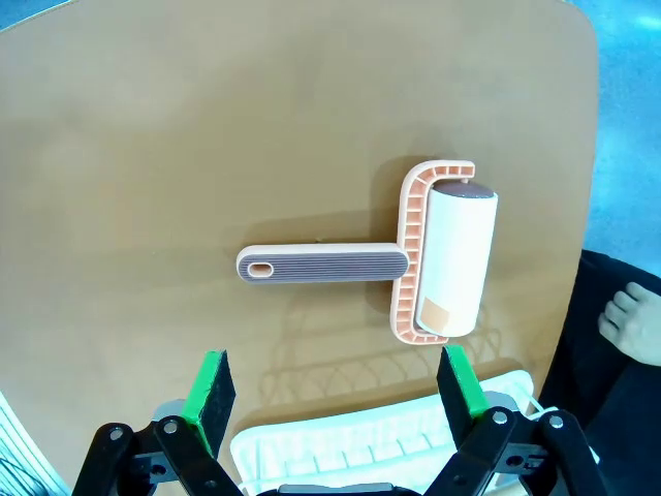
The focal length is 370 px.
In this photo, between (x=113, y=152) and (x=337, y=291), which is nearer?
(x=113, y=152)

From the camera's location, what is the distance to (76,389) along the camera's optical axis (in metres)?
0.267

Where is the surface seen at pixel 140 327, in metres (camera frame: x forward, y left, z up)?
(0.258, 0.144, -0.056)

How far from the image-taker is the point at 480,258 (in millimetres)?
230

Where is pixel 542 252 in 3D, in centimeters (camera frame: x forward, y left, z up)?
(30.0, -19.1, 0.1)

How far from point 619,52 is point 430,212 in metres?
1.596

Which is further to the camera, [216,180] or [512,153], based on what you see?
[512,153]

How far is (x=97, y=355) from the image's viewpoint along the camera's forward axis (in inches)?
10.22

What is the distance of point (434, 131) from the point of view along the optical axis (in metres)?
0.243

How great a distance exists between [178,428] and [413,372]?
0.266 meters

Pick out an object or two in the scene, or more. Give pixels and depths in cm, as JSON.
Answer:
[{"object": "roller", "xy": [412, 253], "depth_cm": 24.4}]

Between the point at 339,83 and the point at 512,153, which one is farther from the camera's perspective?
the point at 512,153

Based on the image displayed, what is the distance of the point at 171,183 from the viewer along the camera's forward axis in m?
0.225

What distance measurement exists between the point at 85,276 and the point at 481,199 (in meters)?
0.276

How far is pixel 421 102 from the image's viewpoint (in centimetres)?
23.4

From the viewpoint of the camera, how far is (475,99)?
23.9 centimetres

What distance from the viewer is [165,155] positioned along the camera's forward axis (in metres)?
0.217

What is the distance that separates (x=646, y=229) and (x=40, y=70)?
7.164 feet
